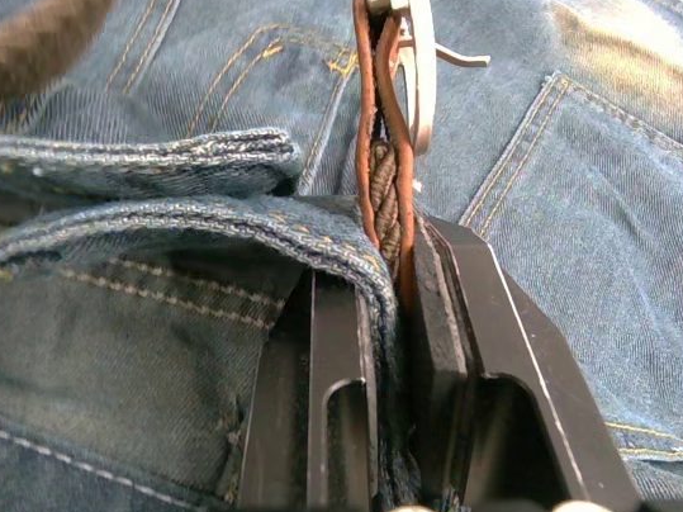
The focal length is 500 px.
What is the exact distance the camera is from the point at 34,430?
88 millimetres

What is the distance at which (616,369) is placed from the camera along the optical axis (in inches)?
6.00

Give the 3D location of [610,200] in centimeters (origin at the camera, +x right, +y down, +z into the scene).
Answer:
(10.9, -2.2, 19.7)

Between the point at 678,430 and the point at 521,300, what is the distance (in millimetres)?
119

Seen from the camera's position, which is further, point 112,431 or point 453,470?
point 112,431

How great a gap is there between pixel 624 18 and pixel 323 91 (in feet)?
0.820

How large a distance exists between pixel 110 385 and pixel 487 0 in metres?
0.234

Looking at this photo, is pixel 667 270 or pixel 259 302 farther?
pixel 667 270

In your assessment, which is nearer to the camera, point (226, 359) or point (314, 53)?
point (226, 359)

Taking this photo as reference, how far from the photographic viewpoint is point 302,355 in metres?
0.062

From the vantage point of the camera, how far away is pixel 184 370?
97 mm

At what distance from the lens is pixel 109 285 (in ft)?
0.335

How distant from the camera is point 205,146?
0.074 meters

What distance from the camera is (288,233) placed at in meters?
0.071

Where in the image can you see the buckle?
(407, 28)

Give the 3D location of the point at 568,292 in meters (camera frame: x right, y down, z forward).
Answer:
(0.077, 0.012, 0.166)

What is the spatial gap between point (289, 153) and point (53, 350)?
2.35 inches

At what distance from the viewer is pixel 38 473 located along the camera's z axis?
8.6 cm
